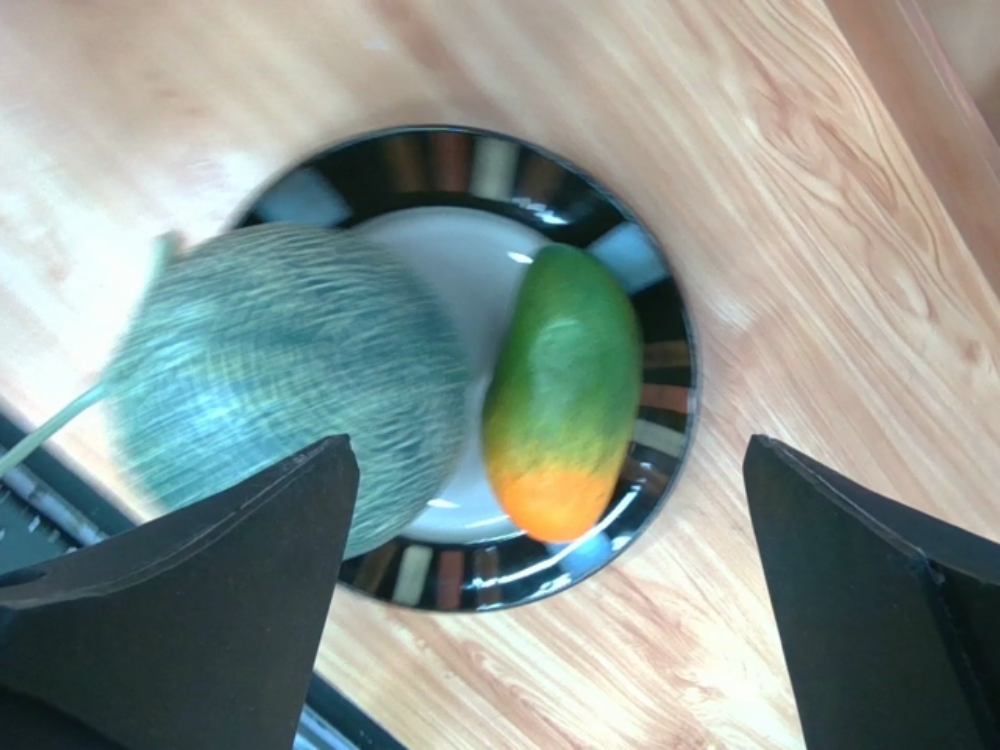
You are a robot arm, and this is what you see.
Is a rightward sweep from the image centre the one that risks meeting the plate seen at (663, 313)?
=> Yes
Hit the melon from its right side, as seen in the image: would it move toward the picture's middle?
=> No
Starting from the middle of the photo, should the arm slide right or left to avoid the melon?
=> Right
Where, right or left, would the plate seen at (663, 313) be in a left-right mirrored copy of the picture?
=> Left
